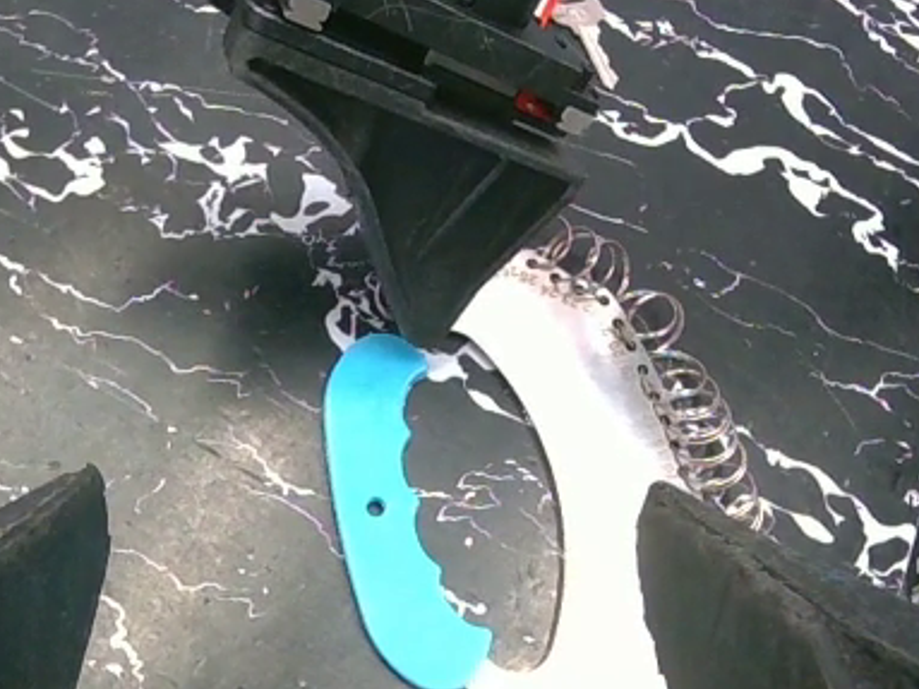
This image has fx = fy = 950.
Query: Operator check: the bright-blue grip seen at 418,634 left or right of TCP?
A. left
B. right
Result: B
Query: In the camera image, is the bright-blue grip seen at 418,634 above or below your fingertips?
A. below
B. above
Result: A
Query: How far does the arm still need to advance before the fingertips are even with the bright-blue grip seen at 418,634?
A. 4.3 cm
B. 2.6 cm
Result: A
